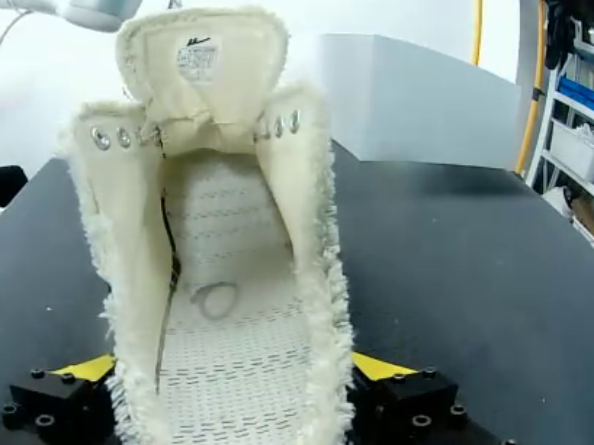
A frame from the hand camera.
Compare the depth of the shoe @ (224,238) and the spot at (6,200). Which is farther?
=> the spot at (6,200)
What's the camera depth reading for the spot at (304,90)? No need to be exact.
=> 0.11 metres
Camera-wise, the spot at (13,76) or the spot at (347,134), which is closer?
=> the spot at (347,134)
